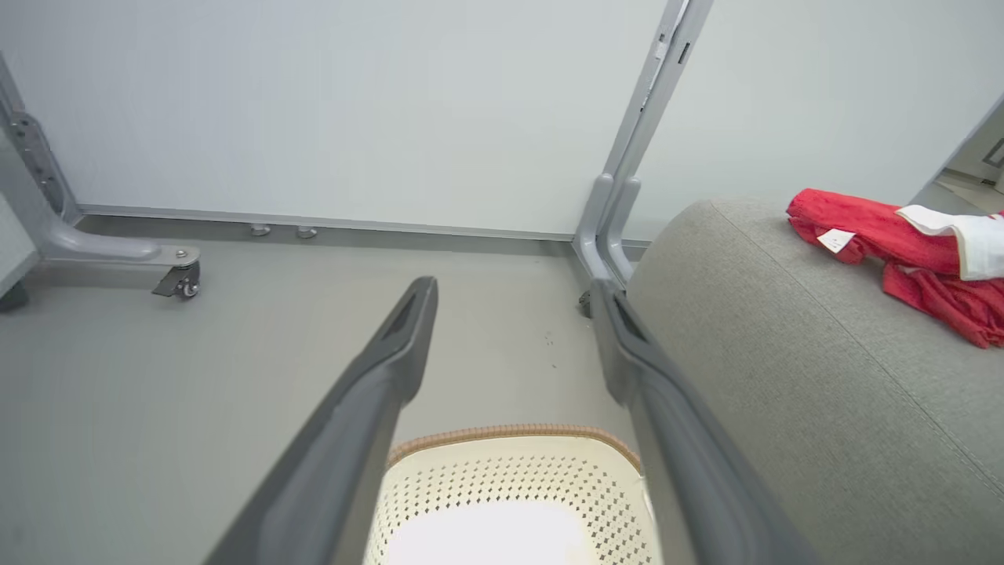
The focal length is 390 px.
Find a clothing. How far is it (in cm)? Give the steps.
Position in the image: (922, 281)
Edges: (887, 292), (921, 233)
Apparent size = √((921 - 887)² + (292 - 233)²) = 68 px
Physical size ≈ 6.8 cm
Depth = focal length · physical size / apparent size = 390 · 6.8 / 68 = 39.0 cm
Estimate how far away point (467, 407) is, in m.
0.586
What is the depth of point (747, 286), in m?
0.463
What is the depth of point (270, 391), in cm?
53.7
